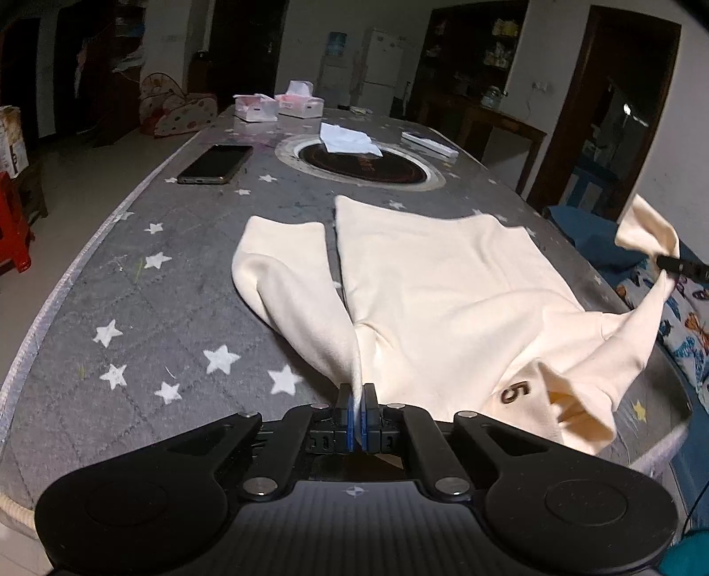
the surface at (194, 104) observed depth: 257.2 centimetres
the surface at (328, 344) z distance from camera: 18.2 centimetres
closer to viewer the surface at (482, 473) vs the surface at (206, 134): the surface at (482, 473)
depth of the surface at (309, 58): 358.5 centimetres
measured depth of the surface at (107, 280): 22.6 centimetres
